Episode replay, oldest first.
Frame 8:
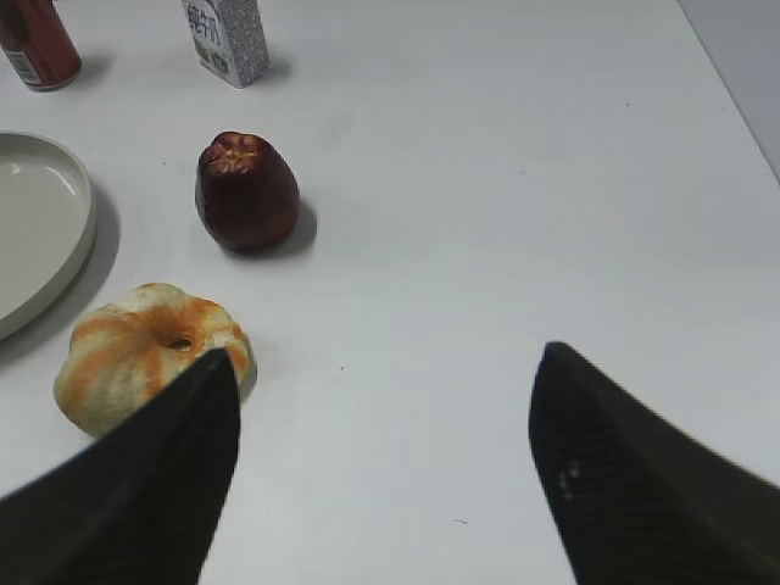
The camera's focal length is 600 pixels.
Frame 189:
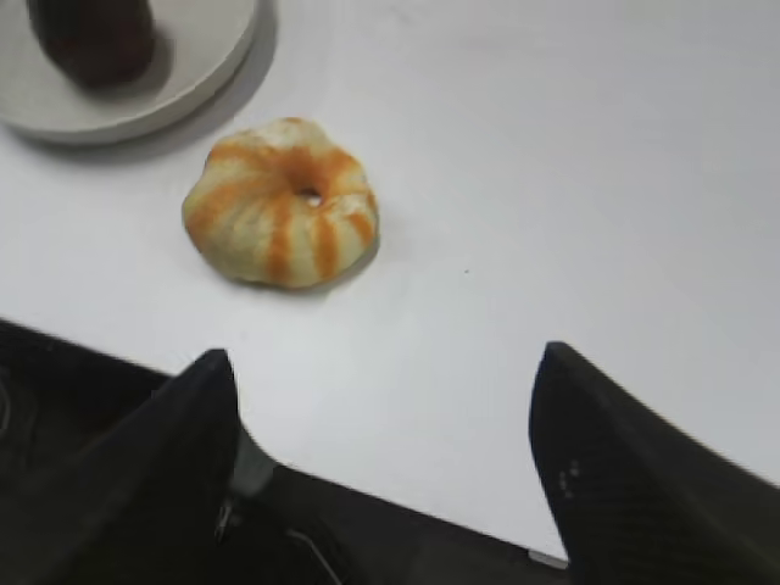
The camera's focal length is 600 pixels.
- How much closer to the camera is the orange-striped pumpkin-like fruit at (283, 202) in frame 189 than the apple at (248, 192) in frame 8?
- 65 mm
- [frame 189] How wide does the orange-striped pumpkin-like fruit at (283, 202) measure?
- 105 mm
